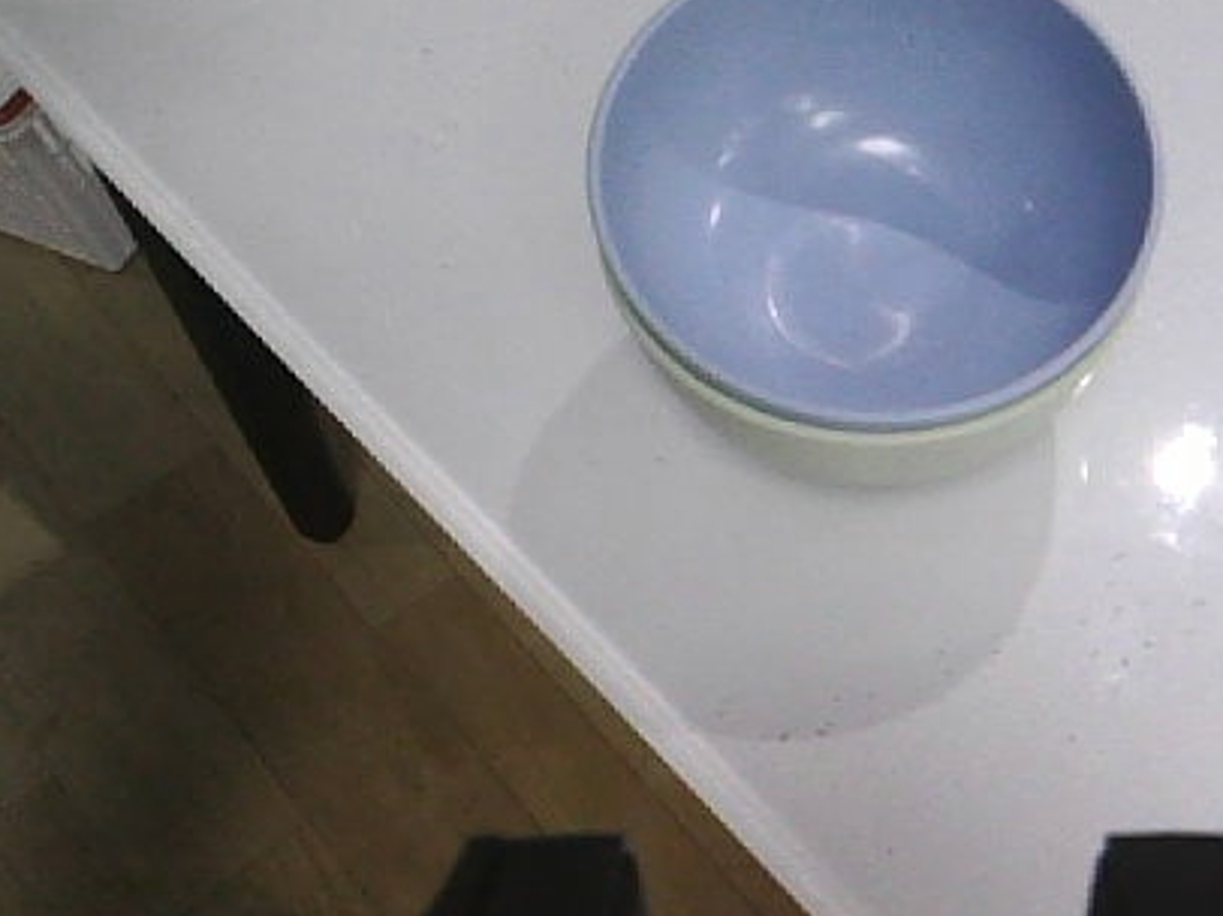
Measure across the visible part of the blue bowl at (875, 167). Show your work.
True size: about 13.4 cm
Edge pixels: (588, 182), (1155, 182)
Size in the image = 1155 - 588 = 567 px
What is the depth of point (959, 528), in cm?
38.7
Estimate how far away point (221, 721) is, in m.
1.150
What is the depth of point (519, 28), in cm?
46.8
